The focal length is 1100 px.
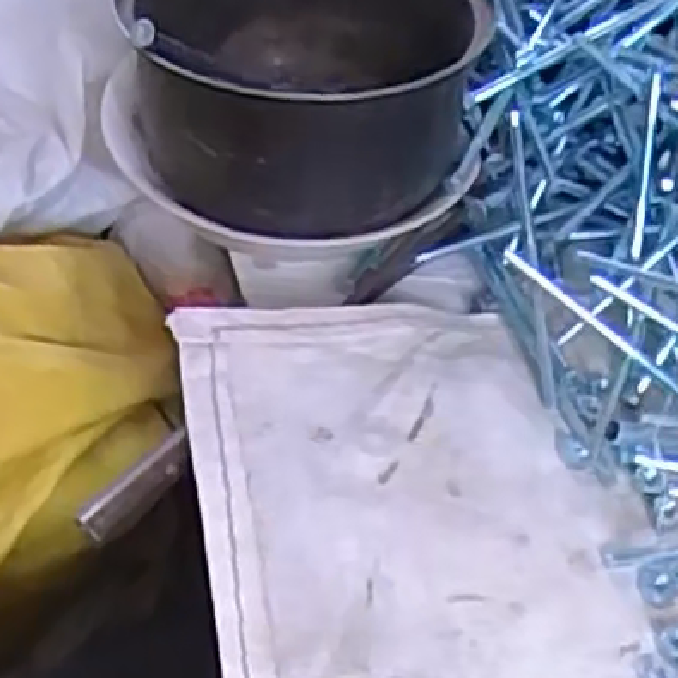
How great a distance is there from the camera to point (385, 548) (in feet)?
1.430

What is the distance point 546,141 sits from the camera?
21.45 inches

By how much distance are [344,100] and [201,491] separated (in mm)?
166

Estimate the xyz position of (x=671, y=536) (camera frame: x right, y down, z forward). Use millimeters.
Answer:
(137, 81, 471)

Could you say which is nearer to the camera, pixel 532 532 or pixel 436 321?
pixel 532 532

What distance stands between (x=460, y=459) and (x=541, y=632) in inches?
2.91

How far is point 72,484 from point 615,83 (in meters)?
0.323

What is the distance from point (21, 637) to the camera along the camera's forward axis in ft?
2.040

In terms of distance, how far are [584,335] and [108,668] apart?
12.26 inches

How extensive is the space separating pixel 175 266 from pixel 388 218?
0.600 ft

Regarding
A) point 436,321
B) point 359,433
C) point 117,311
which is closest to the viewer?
point 359,433

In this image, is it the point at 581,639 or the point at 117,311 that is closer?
the point at 581,639

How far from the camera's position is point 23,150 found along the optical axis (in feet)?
1.820

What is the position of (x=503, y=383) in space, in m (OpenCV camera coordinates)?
(0.075, 0.020, 0.511)

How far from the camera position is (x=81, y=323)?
53.9cm

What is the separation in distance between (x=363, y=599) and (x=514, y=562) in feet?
0.211

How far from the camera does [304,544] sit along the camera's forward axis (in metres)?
0.438

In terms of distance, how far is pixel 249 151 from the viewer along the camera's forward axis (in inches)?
17.39

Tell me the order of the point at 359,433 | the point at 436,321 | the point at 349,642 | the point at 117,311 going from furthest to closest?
1. the point at 117,311
2. the point at 436,321
3. the point at 359,433
4. the point at 349,642

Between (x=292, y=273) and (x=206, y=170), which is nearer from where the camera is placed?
(x=206, y=170)

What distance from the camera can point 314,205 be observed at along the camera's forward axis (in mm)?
462

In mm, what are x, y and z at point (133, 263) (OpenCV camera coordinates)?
(-118, -43, 624)

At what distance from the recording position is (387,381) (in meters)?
0.489
